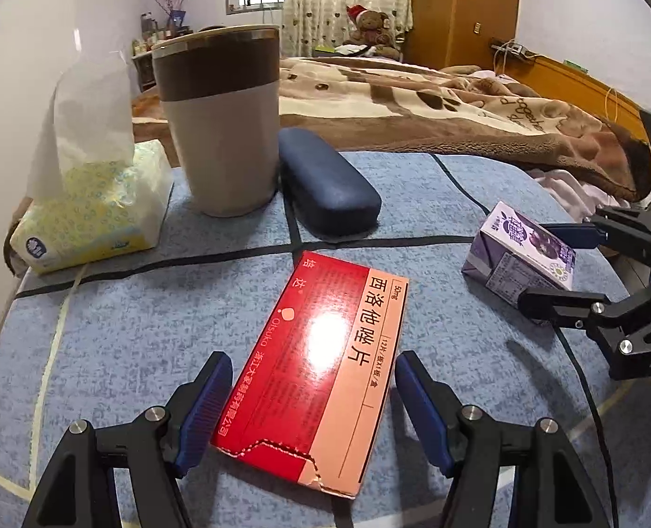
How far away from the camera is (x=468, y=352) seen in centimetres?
13.1

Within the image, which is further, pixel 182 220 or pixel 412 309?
pixel 182 220

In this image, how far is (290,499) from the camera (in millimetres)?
83

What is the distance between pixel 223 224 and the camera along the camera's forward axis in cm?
19.1

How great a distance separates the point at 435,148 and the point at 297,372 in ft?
1.210

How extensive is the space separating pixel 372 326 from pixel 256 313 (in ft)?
0.203

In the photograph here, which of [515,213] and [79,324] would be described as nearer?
[79,324]

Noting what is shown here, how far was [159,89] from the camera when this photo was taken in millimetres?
132

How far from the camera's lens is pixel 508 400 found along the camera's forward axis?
0.111 metres

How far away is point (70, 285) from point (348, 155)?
0.880ft

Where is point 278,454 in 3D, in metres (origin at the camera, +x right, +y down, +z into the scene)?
(-0.015, 0.061, 0.076)

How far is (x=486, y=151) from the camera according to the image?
0.378 m

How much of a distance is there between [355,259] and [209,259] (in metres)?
0.090

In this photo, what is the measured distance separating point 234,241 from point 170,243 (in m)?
0.047

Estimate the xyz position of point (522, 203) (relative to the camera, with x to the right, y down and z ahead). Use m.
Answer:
(0.199, -0.064, 0.237)

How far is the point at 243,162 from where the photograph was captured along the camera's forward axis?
0.174 m

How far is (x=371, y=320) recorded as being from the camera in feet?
0.381

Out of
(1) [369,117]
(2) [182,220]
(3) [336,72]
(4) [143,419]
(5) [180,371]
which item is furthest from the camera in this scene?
(3) [336,72]

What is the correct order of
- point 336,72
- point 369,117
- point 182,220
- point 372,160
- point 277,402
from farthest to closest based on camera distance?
point 336,72, point 369,117, point 372,160, point 182,220, point 277,402

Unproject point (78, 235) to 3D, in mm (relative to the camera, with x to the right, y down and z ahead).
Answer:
(-165, -22, 140)

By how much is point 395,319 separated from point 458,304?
5.8cm

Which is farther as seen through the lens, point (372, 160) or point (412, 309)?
point (372, 160)

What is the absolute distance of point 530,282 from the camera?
0.135 m
